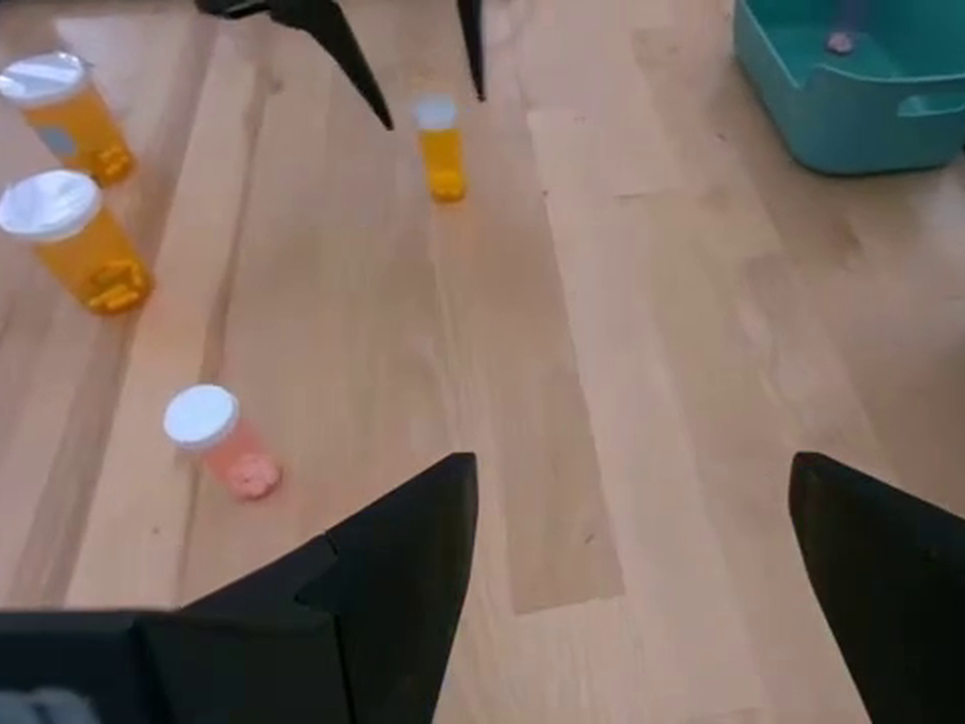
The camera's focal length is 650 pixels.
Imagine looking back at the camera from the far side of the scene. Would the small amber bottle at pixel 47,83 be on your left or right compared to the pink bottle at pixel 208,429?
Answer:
Right.
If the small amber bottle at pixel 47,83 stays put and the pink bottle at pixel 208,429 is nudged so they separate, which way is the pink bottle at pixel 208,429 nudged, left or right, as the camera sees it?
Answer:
Right.
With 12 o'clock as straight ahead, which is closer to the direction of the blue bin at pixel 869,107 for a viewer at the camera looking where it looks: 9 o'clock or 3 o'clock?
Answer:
3 o'clock.
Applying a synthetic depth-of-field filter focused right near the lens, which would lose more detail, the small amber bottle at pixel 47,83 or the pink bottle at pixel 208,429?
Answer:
The small amber bottle.
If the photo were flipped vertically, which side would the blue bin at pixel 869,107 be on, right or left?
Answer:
Right.
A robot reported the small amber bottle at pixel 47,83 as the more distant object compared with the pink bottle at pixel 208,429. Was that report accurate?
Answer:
Yes.
